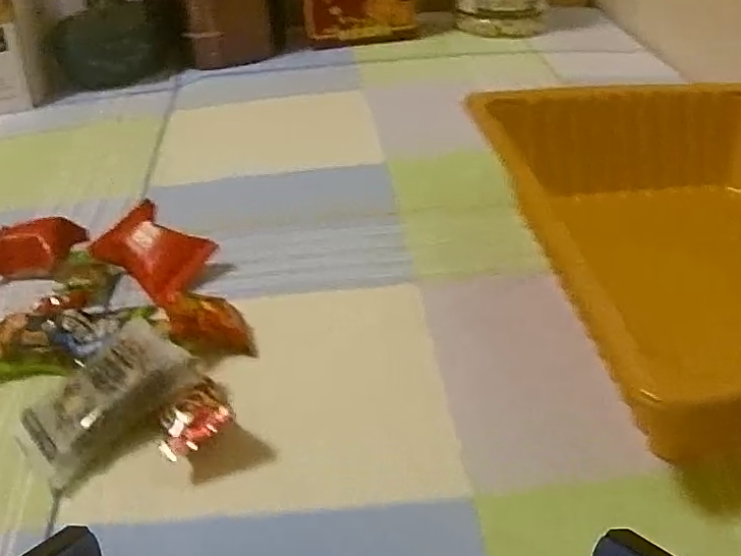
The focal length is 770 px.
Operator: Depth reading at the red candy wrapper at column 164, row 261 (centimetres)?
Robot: 40.9 centimeters.
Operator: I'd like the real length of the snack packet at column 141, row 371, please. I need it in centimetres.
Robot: 7.9 centimeters.
